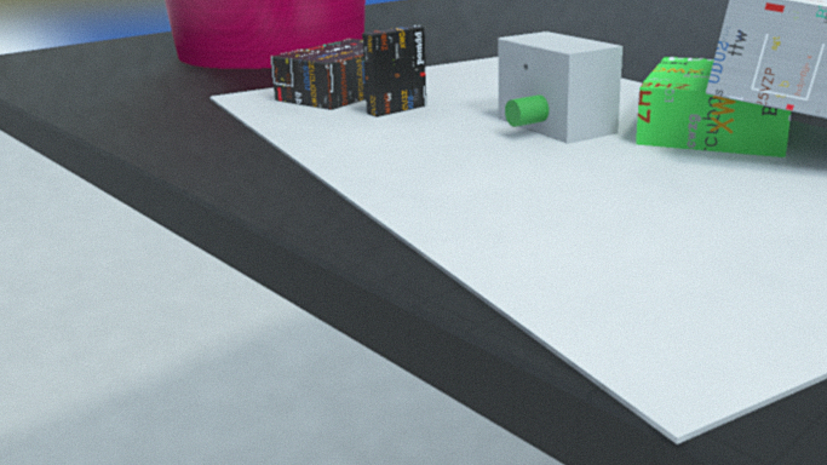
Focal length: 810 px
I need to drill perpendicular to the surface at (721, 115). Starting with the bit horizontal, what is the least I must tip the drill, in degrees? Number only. 0
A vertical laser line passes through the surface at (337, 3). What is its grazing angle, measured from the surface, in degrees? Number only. 4
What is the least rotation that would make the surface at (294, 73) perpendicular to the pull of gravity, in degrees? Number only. 90
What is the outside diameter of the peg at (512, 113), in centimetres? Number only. 1.5
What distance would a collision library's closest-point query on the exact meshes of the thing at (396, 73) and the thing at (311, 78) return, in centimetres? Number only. 2.7
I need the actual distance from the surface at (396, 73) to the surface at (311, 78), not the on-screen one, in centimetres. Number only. 6.0
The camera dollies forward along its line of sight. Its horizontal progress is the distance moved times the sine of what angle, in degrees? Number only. 67
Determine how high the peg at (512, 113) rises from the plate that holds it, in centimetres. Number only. 1.9
